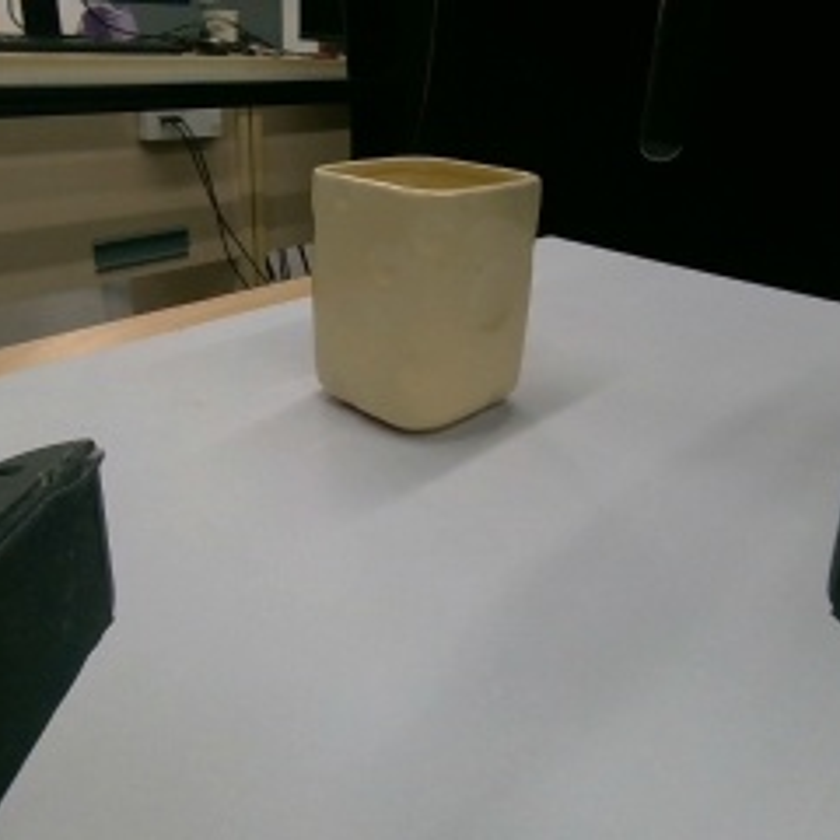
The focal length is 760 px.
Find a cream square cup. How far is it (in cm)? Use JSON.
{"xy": [428, 218], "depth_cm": 29.7}
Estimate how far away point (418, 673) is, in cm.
21.6
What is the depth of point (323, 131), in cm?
172.7
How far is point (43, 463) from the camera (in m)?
0.082
